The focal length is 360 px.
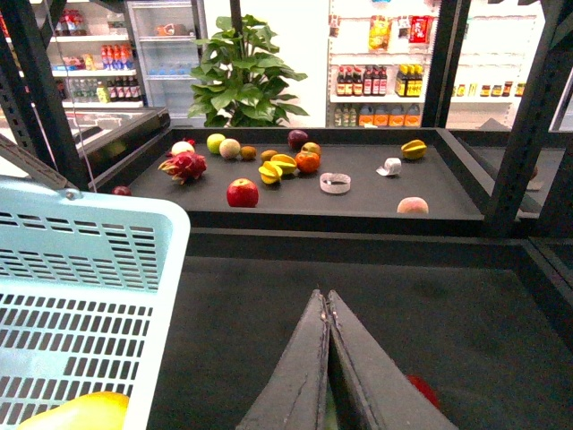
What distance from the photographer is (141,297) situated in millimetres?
516

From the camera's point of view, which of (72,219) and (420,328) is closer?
(72,219)

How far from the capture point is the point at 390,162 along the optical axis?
1.18 meters

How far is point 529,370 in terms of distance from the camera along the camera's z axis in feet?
1.94

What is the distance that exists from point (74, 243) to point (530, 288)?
0.83m

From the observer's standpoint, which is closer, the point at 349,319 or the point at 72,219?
the point at 349,319

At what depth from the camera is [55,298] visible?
49.9cm

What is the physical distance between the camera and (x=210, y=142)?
4.562ft

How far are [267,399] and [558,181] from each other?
947 mm

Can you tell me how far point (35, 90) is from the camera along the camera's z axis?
78.4 cm

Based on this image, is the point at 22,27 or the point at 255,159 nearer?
the point at 22,27

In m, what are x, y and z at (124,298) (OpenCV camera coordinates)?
(-0.235, 0.115, 0.511)

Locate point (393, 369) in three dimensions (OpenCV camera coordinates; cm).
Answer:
(2.0, 2.8, 6.6)

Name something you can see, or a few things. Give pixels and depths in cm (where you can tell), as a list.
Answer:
- back shelf (358,202): 106.3 cm
- basket (89,224): 42.4 cm
- mango (76,414)

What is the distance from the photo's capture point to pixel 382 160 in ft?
4.26

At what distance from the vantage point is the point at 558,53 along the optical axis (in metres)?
0.61

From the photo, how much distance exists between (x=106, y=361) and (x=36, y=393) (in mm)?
82

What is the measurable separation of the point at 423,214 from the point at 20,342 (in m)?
0.83
